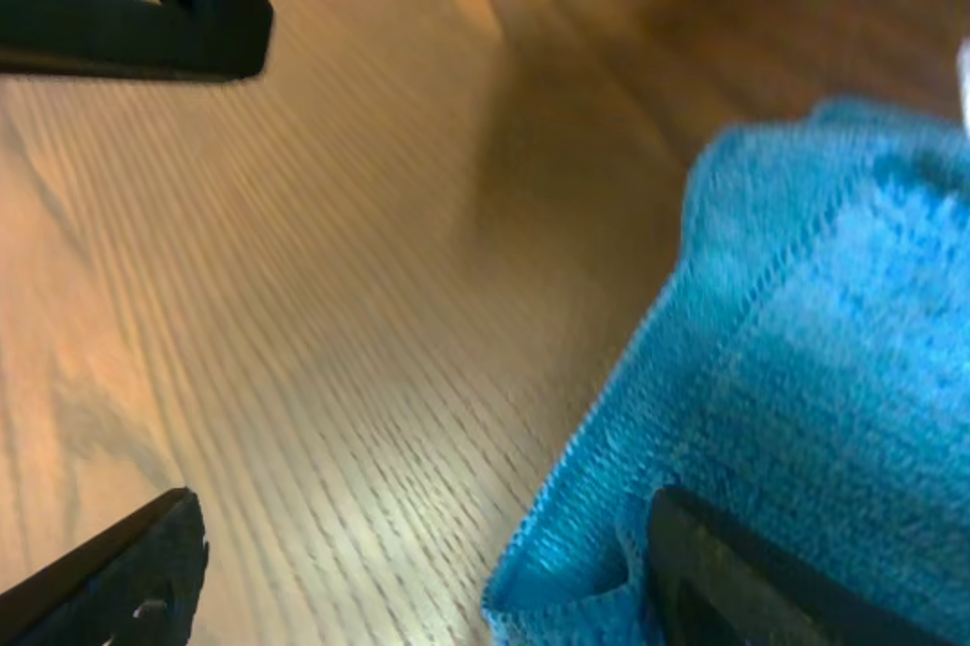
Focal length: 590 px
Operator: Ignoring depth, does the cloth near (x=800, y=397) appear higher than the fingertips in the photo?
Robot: Yes.
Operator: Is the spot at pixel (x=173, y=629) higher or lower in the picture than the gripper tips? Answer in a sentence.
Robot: The spot at pixel (x=173, y=629) is lower in the picture.
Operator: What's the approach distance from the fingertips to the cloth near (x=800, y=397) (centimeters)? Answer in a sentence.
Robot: Along the gripper's pointing direction, the cloth near (x=800, y=397) lies ahead of the fingertips by 2.8 cm.
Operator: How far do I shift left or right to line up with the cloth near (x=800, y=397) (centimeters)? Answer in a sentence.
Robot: Relative to the jaws, the side-to-side position of the cloth near (x=800, y=397) is 7.7 cm right.
